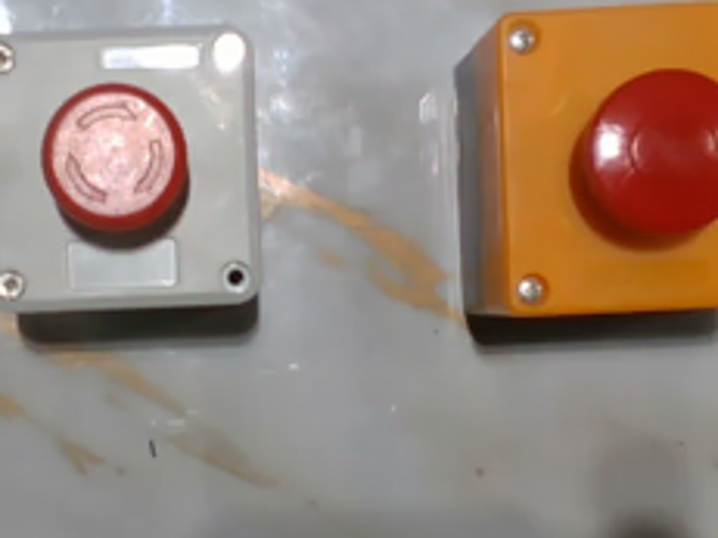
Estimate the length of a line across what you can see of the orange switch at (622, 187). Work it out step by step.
Physical size ≈ 7.7 cm
Edges: (614, 6), (628, 308)
Apparent size = √((628 - 614)² + (308 - 6)²) = 302 px
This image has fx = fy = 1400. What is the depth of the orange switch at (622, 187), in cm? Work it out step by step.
Depth = focal length × physical size / apparent size = 1400 × 7.7 / 302 = 35.7 cm
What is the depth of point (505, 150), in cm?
36.3
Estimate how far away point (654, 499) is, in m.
0.428
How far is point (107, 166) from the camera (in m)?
0.333
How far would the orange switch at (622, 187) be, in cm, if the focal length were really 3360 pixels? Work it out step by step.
Depth = focal length × physical size / apparent size = 3360 × 7.7 / 302 = 85.7 cm
